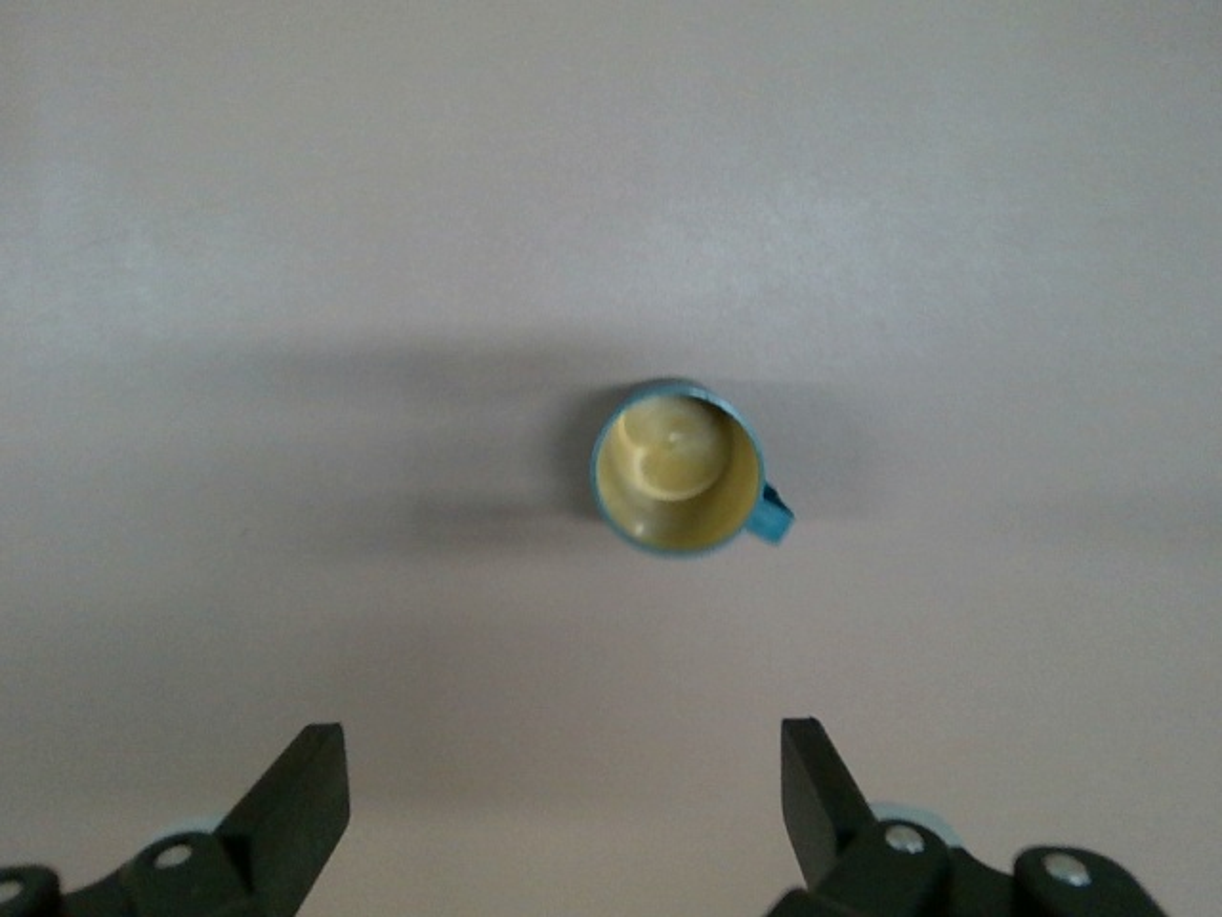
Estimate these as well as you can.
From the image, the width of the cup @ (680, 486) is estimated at 9.7 centimetres.
